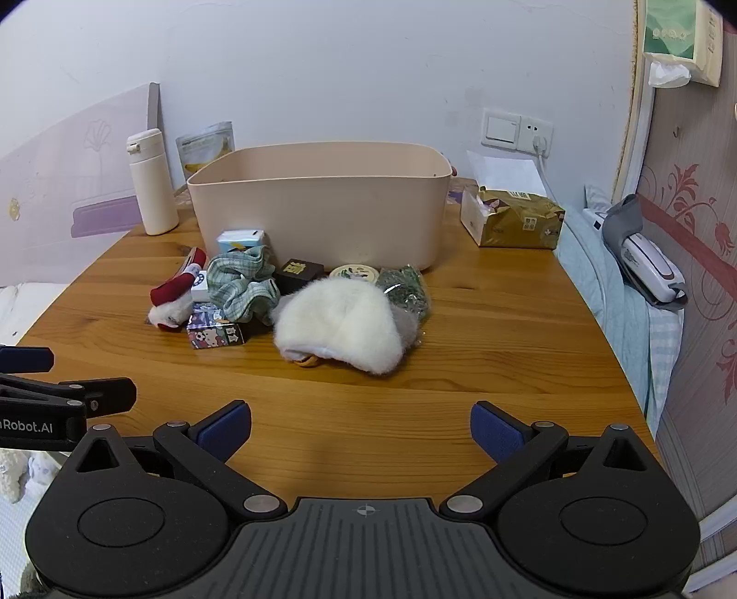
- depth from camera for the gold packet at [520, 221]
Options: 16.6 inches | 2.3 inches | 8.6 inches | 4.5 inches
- 16.6 inches
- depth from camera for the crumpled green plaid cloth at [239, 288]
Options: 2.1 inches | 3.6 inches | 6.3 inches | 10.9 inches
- 10.9 inches
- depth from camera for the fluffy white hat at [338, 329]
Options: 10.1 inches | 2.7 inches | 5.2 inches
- 10.1 inches
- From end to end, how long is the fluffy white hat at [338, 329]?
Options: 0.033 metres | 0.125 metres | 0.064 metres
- 0.125 metres
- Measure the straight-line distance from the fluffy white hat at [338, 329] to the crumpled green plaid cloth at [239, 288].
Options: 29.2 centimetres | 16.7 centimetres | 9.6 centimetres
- 9.6 centimetres
